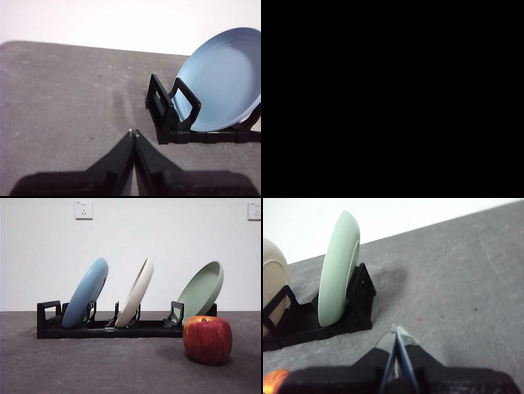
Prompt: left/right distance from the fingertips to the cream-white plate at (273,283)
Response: left: 0.231 metres

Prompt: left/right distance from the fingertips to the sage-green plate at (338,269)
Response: left: 0.074 metres

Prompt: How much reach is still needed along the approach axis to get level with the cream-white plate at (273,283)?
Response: roughly 0.216 metres

